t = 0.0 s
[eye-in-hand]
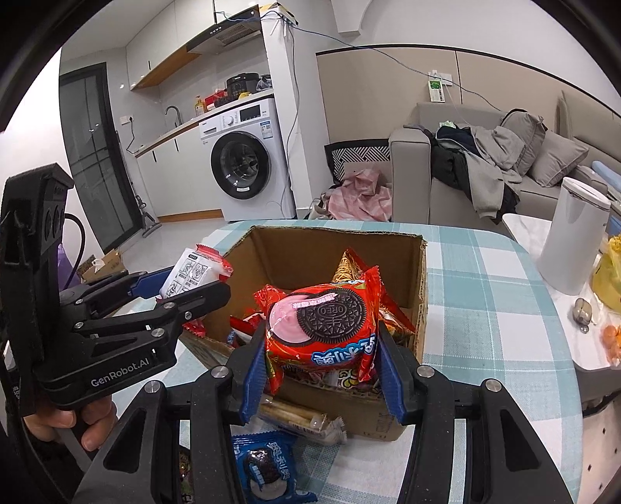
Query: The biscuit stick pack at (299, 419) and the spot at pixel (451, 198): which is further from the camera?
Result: The spot at pixel (451, 198).
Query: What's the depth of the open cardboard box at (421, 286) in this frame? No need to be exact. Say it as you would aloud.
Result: One hundred fifty-five millimetres.
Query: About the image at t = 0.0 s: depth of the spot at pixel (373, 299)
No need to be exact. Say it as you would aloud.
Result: One hundred fourteen millimetres.
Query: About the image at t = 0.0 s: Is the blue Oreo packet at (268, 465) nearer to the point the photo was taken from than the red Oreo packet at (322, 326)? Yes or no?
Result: No.
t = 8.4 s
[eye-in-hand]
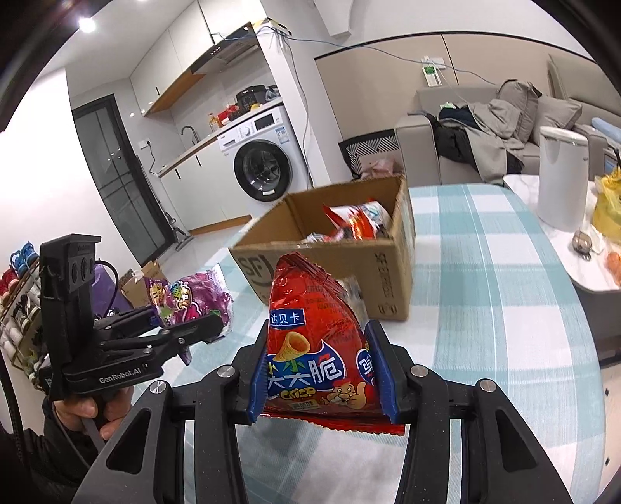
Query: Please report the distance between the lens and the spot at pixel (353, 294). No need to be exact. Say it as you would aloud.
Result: Two hundred twenty-one millimetres.
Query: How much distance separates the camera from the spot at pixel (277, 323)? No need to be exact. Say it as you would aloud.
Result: Ninety-seven millimetres.
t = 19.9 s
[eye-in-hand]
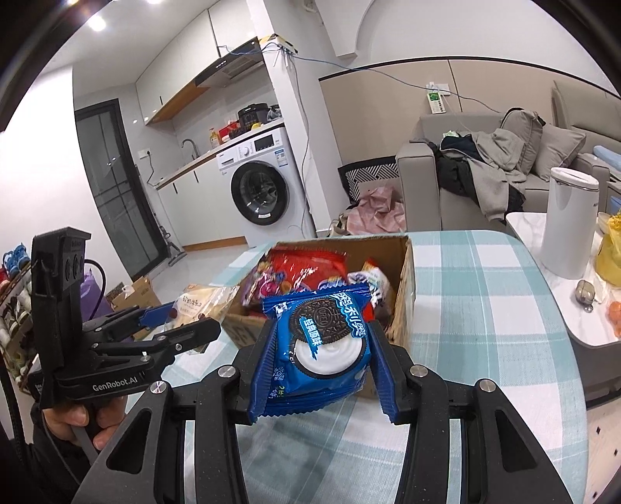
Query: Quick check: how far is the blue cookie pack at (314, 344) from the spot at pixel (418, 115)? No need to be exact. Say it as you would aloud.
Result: One thousand nine hundred eighty-eight millimetres.
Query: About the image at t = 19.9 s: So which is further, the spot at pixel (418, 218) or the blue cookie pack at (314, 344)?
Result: The spot at pixel (418, 218).
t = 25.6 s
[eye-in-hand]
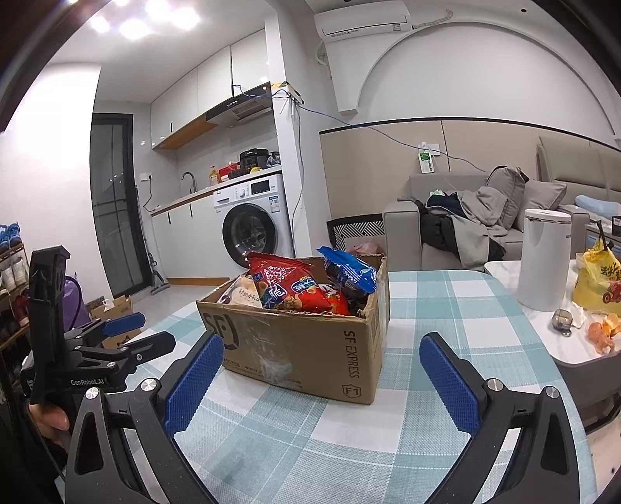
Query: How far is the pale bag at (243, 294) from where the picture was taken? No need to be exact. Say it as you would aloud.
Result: Two hundred sixty-five millimetres.
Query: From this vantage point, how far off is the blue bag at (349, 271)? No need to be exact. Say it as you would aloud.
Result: Two hundred seventeen millimetres.
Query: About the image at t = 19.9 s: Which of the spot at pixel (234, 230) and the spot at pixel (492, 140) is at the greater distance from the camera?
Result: The spot at pixel (234, 230).
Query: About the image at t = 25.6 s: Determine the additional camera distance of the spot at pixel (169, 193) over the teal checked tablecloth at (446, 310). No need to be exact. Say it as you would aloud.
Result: One thousand nine hundred ninety-five millimetres.
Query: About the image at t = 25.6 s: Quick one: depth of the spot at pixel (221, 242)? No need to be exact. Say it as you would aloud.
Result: One thousand nine hundred sixteen millimetres.
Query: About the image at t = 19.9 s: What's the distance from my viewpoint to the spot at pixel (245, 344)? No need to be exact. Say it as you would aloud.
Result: Two hundred fifty-five millimetres.
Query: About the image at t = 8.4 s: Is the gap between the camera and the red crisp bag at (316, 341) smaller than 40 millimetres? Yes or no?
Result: No.
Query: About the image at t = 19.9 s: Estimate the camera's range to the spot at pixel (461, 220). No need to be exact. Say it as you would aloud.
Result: One thousand eighty-three millimetres.
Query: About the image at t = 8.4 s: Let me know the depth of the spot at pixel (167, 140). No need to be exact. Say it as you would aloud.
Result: Two thousand fifty-five millimetres.
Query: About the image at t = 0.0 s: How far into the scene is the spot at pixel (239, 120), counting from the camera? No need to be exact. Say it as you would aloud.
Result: One thousand two hundred twenty-eight millimetres.
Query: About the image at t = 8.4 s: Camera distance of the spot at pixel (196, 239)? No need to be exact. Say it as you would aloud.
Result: Two thousand four hundred twenty-two millimetres.
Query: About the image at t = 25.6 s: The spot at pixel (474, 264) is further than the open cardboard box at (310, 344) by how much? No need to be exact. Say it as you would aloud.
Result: Eight hundred thirty-three millimetres.
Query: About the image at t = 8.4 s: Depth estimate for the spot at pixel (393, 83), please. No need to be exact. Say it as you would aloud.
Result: One thousand three hundred ninety-two millimetres.
